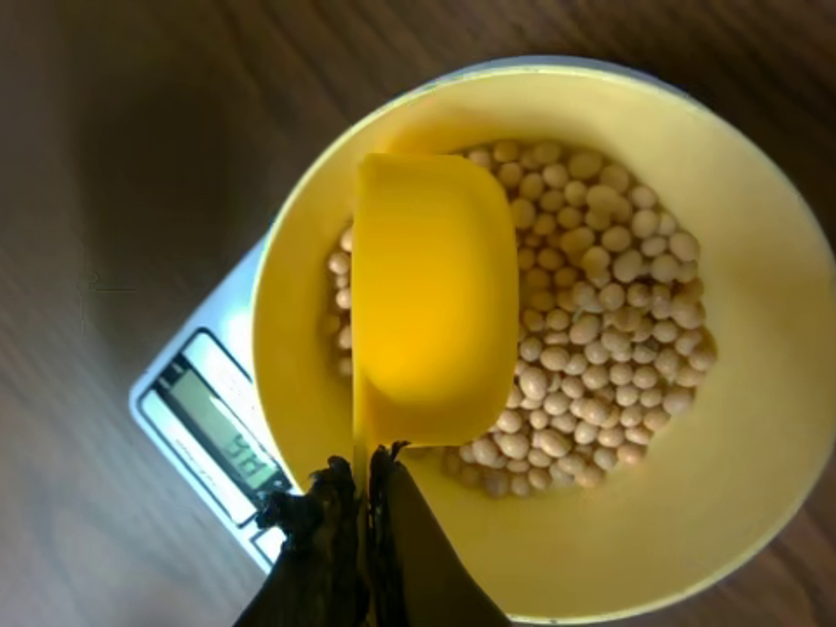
checking depth order, the scoop at pixel (434, 267) or the bowl nearer the camera?
scoop

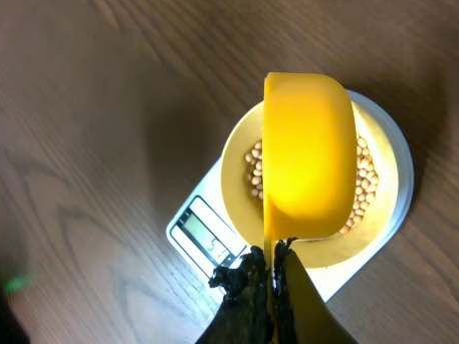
checking depth order, the scoop or the bowl nearer the camera?
scoop

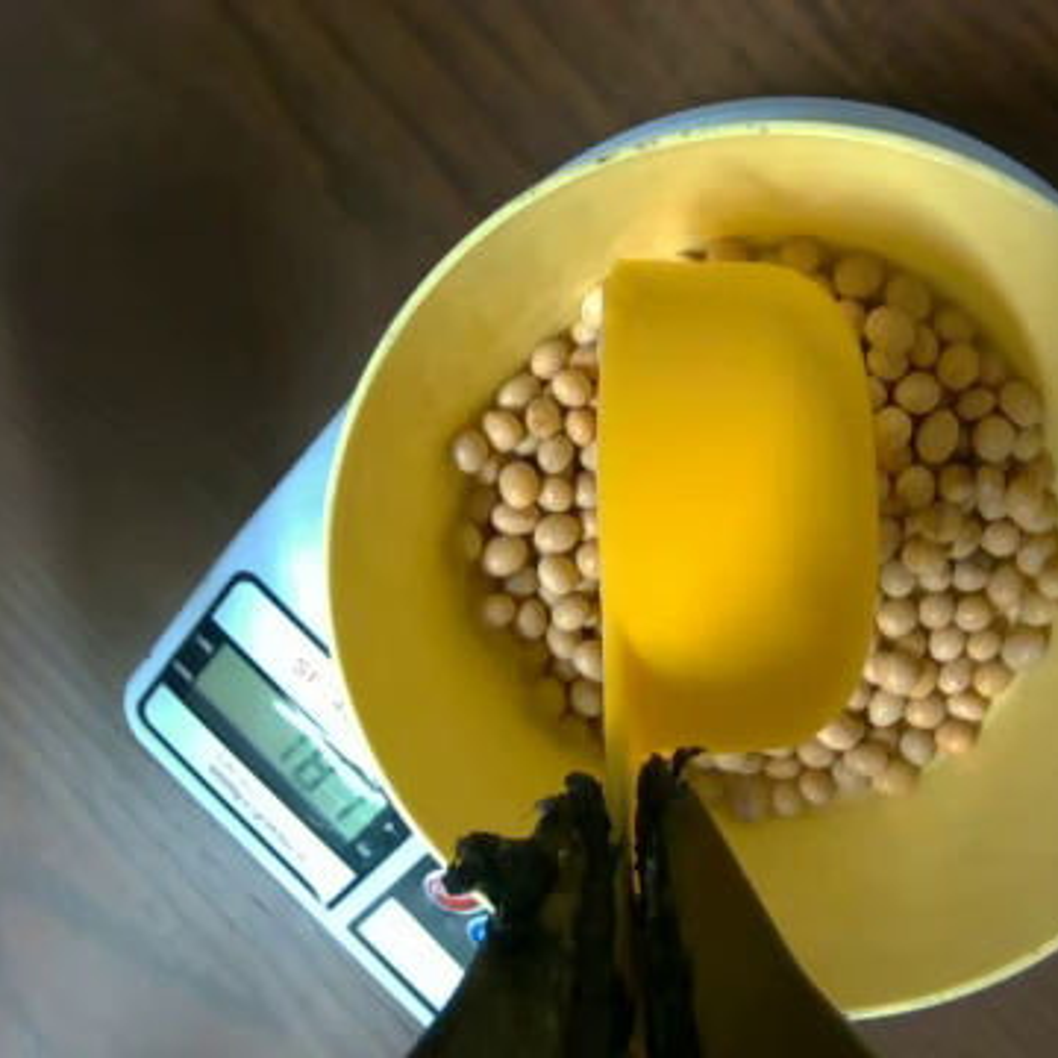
checking depth order, the yellow scoop at pixel (739, 509) or the bowl nearer the camera?
yellow scoop

